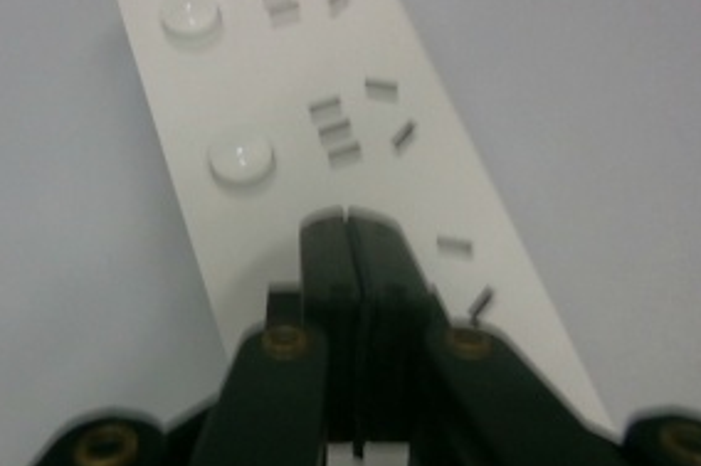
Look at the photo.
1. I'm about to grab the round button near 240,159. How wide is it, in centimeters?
Approximately 1.4 cm
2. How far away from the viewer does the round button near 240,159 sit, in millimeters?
Approximately 121 mm
